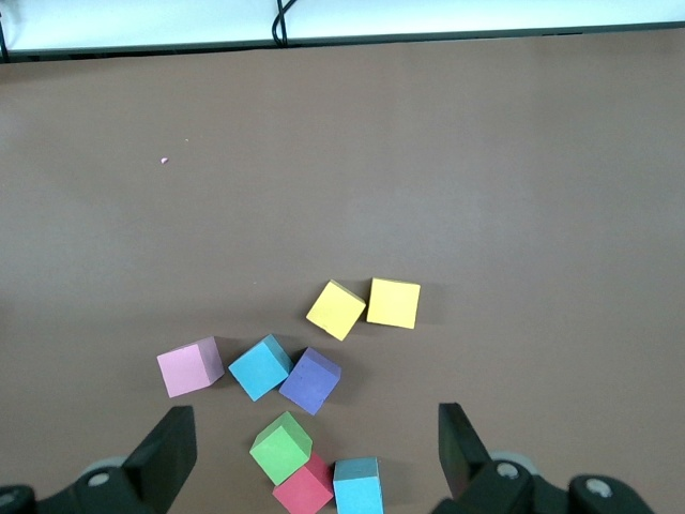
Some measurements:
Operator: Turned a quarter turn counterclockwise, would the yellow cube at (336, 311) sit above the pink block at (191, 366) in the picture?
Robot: Yes.
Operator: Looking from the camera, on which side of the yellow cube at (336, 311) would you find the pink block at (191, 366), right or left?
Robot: Left.
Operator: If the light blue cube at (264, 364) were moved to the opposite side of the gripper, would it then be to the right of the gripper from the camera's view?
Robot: Yes.
